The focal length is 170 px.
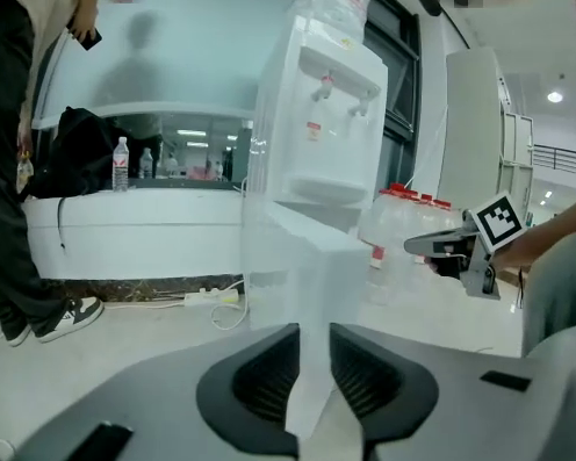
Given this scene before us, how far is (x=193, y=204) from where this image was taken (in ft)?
1.819

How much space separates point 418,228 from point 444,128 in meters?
1.047

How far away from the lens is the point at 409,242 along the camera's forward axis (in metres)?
0.264

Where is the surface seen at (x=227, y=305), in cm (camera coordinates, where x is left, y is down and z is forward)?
(21.9, 26.3, 58.3)

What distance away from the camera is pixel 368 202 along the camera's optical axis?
437mm

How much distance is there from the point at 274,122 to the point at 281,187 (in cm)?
12.6

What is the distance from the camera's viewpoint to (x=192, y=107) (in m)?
0.738

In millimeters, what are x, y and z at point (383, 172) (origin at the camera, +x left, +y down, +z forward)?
(-890, -561, 1464)

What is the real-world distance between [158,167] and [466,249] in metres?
1.195

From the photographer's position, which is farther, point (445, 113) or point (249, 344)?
point (445, 113)

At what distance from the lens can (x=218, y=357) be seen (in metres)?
0.067

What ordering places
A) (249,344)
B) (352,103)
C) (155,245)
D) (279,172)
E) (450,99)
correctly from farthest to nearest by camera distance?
1. (450,99)
2. (155,245)
3. (352,103)
4. (279,172)
5. (249,344)

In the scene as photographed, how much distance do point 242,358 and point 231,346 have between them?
1.3cm

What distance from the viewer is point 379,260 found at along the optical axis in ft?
2.110

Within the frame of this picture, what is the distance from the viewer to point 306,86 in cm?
32.3

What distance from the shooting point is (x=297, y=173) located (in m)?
0.370

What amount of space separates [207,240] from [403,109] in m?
1.808

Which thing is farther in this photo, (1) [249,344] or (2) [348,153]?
(2) [348,153]

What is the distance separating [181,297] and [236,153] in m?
0.739

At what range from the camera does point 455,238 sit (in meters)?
0.192

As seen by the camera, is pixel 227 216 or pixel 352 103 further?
pixel 227 216

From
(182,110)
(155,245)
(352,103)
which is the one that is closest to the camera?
(352,103)

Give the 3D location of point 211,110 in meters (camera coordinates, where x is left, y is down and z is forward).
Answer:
(0.398, -0.600, 0.776)
